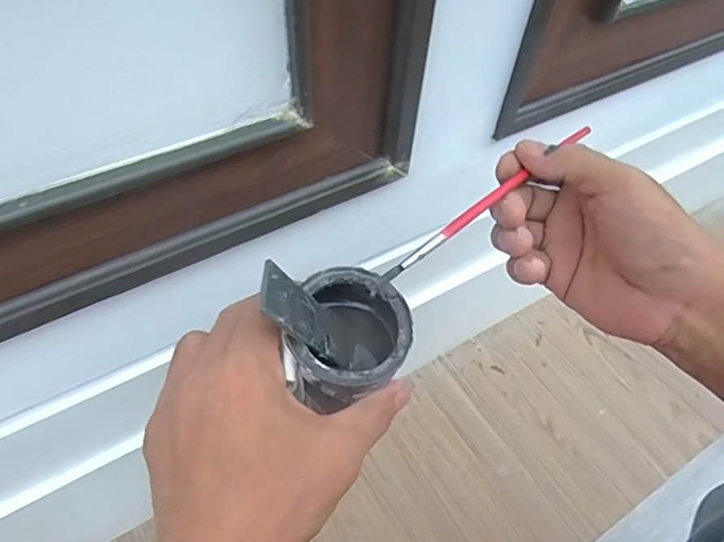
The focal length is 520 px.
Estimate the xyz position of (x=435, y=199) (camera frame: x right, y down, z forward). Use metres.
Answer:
(0.075, -0.073, 0.535)

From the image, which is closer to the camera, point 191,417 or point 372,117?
point 191,417

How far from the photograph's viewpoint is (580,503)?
0.669 metres

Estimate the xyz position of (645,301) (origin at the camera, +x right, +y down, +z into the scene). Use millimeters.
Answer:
(146, 16, 269)

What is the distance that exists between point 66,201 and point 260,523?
0.667ft

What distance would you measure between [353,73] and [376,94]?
0.090 feet

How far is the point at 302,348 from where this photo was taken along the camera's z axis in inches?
10.15

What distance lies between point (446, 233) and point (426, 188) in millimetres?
274

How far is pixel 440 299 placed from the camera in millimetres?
836

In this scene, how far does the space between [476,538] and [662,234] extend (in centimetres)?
51.2

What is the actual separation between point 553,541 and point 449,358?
26.8cm

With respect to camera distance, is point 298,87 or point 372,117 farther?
point 372,117

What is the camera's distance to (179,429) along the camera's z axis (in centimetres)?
23.4

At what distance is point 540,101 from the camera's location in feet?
1.594

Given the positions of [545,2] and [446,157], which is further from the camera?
[446,157]

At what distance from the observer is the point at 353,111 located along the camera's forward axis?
37.1 centimetres

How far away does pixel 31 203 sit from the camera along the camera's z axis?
0.284 m

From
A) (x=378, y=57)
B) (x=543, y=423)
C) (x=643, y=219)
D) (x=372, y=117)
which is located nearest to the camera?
(x=643, y=219)

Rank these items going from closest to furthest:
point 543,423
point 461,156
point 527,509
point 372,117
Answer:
1. point 372,117
2. point 461,156
3. point 527,509
4. point 543,423

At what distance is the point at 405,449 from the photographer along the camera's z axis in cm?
69.9

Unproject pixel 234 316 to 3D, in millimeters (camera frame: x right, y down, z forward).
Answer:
(-66, 24, 271)

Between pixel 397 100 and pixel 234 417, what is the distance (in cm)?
25.4

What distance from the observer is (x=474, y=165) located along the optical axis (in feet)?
1.661
